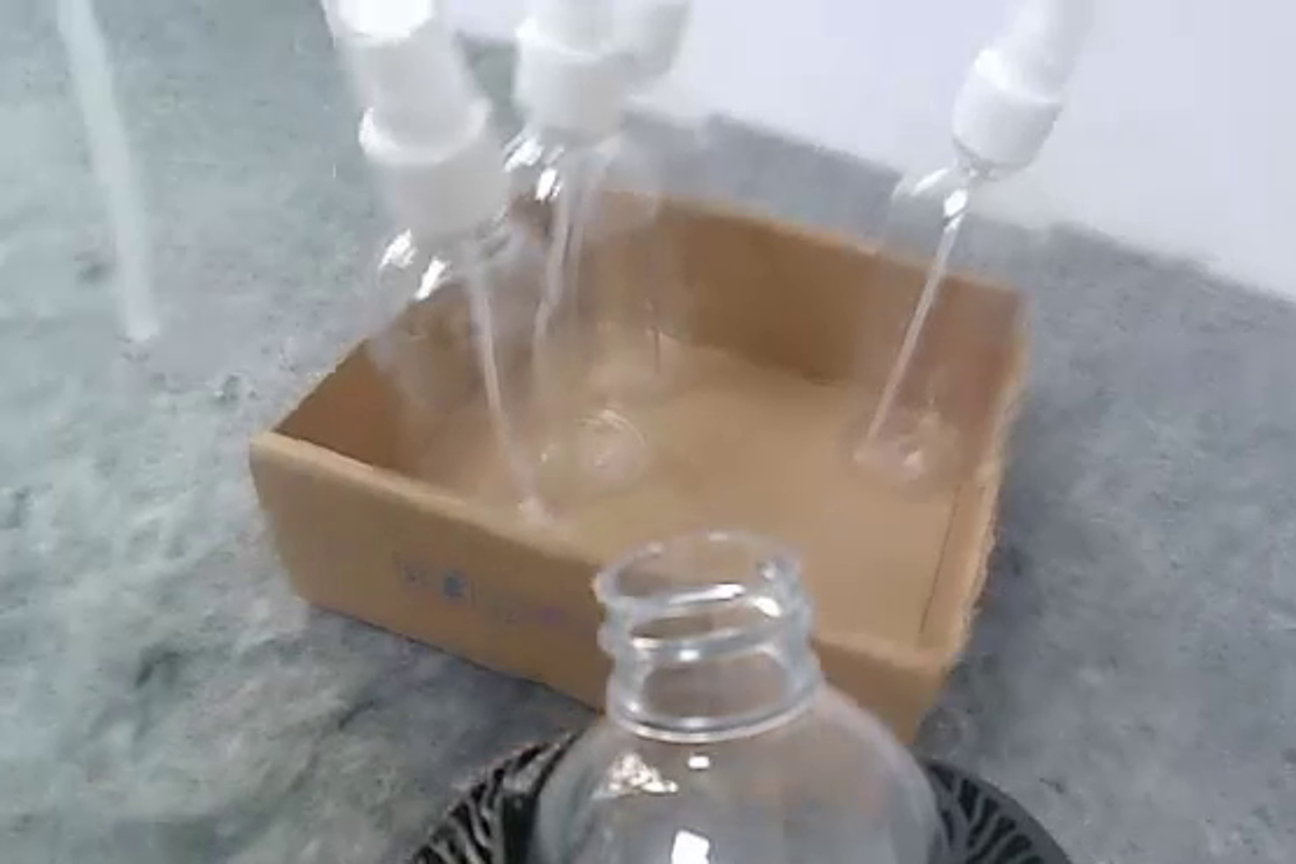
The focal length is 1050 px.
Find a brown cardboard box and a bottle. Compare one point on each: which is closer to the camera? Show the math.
Brown cardboard box: at (390, 541), depth ≈ 24.4 cm
Bottle: at (737, 855), depth ≈ 10.2 cm
Compare the depths: 10.2 < 24.4
Closer: bottle
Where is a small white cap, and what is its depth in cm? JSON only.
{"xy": [1008, 105], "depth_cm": 24.9}
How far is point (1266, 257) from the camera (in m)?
0.41
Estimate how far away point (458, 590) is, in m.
0.25
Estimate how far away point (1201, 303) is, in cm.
40.1
